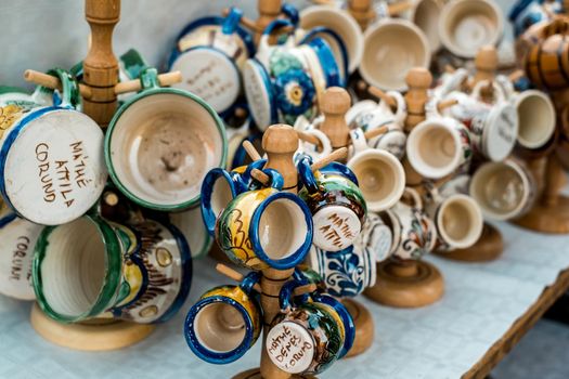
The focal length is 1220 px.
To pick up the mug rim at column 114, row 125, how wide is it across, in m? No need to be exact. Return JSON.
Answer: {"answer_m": 0.09}
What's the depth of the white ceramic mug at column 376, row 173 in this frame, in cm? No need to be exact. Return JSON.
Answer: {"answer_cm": 89}
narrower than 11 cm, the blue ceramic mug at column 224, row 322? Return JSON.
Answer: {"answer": true}
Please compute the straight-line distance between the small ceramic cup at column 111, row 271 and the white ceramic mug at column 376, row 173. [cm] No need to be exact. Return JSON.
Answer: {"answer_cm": 21}
